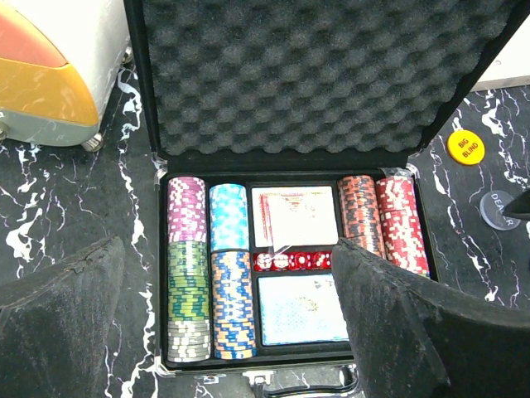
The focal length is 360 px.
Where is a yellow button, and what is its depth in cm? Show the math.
Pixel: (464, 144)
Endpoints: (447, 147), (484, 147)
Apparent size = 484 - 447 = 37 px
Physical size ≈ 5.0 cm
Depth = focal length × physical size / apparent size = 360 × 5.0 / 37 = 48.6 cm
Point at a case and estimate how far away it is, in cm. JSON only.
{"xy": [299, 91], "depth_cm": 32.4}
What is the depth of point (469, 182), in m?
0.45
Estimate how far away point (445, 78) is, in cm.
32.2
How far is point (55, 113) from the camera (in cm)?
31.0
